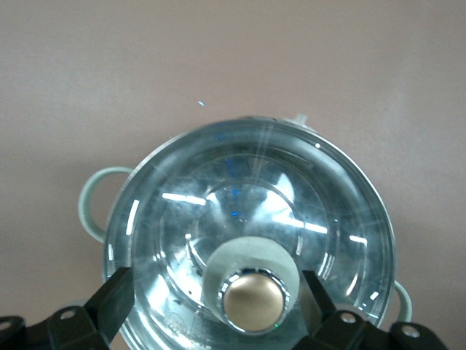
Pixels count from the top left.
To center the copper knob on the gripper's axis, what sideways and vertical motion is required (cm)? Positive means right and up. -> 2, -1
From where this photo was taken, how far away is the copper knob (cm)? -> 16
